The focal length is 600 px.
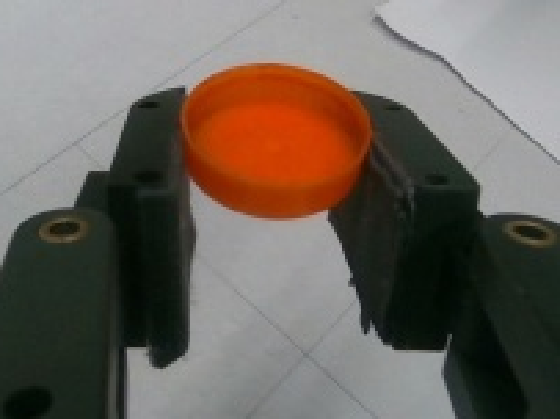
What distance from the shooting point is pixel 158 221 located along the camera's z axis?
0.08 meters

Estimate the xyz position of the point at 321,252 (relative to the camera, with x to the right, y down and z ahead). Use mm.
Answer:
(11, 12, 168)

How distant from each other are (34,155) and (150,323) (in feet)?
0.35

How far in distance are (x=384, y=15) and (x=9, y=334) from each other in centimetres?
19.5

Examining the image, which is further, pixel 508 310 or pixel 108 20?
pixel 108 20

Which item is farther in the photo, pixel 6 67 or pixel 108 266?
pixel 6 67

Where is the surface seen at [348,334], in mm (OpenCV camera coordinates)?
(17, 32, 156)

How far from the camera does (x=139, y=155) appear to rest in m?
0.09

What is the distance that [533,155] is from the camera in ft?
0.64

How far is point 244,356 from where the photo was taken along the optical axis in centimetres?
14.9

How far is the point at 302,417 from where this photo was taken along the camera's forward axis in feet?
0.47

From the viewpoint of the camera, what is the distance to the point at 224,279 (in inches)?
6.28

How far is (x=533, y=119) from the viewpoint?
0.20m

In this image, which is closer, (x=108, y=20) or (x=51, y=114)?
(x=51, y=114)

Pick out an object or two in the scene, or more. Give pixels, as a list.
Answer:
- orange cap (274,139)

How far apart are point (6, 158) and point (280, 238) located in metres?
0.08

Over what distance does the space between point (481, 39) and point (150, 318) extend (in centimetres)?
18.2

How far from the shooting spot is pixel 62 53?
19.6cm
